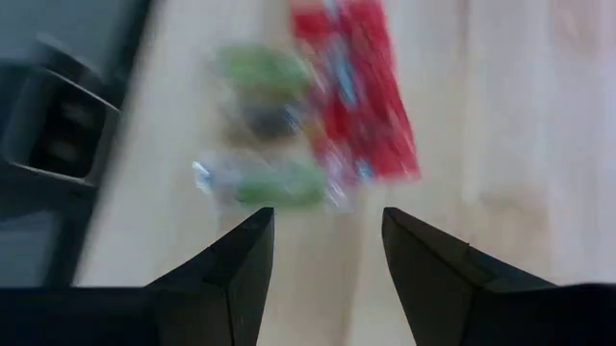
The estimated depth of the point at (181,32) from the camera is 19 centimetres.
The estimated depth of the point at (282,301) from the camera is 15 centimetres.
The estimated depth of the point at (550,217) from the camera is 16 centimetres.
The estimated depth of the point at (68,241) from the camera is 16 centimetres.
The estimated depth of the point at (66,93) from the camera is 14 centimetres.
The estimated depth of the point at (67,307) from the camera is 3 centimetres.
